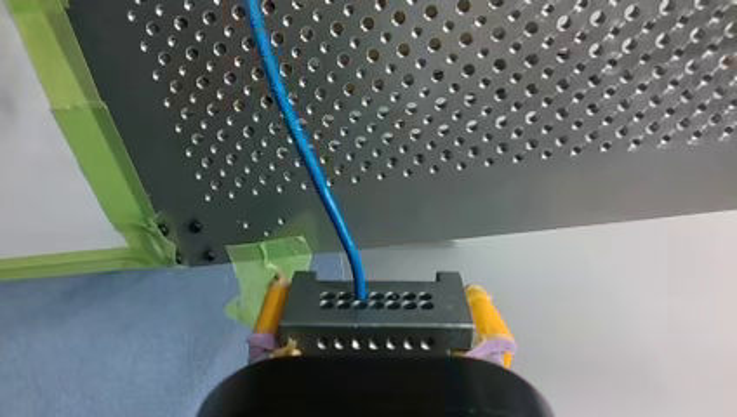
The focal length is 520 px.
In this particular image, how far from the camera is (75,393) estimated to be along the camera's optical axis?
592 millimetres

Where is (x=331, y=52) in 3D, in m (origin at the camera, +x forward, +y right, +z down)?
(0.347, -0.026, -0.113)

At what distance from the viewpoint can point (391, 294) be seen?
4.67 inches

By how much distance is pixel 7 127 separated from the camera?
399 millimetres

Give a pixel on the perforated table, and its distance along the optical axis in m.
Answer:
(522, 105), 0.359 m

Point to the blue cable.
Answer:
(299, 145)

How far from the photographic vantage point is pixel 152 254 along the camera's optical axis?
46.2cm

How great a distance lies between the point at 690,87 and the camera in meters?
0.344

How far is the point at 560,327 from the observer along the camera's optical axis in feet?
1.826

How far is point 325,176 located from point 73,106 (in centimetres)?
18.9

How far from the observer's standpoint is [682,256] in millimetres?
425

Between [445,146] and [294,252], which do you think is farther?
[294,252]

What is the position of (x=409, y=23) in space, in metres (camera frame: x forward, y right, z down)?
(0.333, 0.025, -0.127)

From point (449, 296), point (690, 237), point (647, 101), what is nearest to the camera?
point (449, 296)

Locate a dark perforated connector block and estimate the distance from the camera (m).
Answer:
[378, 327], 0.109 m

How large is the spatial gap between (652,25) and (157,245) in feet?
1.334

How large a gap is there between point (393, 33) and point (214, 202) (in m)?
0.196

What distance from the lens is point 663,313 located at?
1.606 feet

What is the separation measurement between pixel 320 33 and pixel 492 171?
0.157 meters

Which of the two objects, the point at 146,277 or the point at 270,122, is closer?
the point at 270,122
